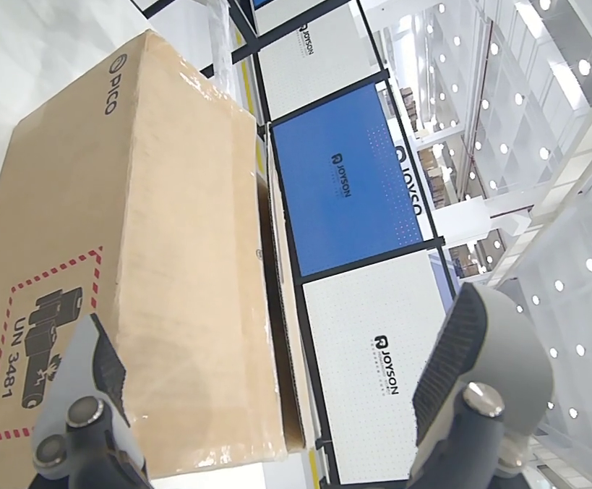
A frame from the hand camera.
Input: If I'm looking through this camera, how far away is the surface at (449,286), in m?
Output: 2.33
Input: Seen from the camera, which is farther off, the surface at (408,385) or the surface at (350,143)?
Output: surface at (350,143)
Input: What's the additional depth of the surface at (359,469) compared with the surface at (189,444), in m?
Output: 1.98
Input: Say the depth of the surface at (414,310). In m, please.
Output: 2.35
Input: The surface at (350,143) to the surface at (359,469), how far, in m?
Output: 2.35
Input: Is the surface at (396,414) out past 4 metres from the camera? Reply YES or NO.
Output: NO
